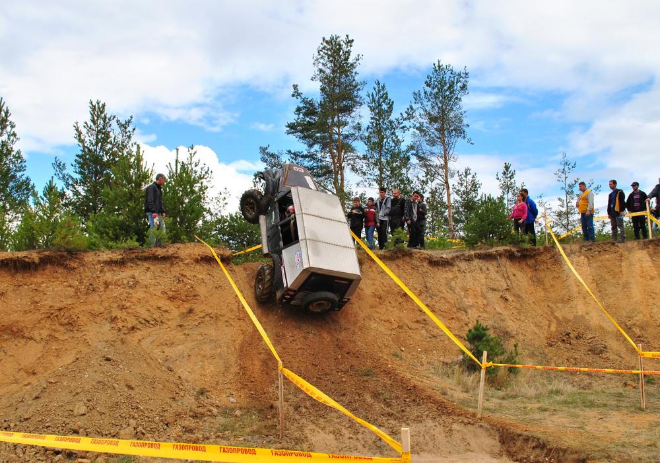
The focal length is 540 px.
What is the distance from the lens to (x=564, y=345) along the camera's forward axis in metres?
13.5

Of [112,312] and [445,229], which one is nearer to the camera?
[112,312]

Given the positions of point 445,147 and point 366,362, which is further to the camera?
point 445,147

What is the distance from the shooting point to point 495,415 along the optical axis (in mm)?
8625

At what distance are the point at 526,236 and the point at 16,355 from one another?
42.7ft

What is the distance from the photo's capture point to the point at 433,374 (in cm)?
1144

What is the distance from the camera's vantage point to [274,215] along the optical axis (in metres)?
12.3

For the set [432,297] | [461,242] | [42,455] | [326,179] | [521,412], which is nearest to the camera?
[42,455]

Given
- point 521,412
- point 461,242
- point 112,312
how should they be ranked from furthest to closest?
point 461,242 → point 112,312 → point 521,412

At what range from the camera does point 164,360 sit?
398 inches

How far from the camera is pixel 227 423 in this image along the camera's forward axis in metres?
8.55

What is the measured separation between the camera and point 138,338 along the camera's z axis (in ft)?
34.1

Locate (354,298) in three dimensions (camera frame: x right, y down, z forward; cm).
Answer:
(61, 164, 1338)

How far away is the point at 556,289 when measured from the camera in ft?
49.5

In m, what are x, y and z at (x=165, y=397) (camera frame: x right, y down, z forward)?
(-2.74, 2.78, 9.09)

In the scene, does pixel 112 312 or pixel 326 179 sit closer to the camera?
pixel 112 312

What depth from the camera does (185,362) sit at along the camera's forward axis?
33.6ft

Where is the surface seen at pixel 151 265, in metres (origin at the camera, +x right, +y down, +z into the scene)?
(-3.90, 0.74, 11.91)

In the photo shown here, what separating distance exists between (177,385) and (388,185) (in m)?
17.6

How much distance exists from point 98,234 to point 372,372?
7316 mm

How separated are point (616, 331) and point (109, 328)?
11991mm

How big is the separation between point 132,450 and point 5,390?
505 centimetres

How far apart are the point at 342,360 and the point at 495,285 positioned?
5925mm
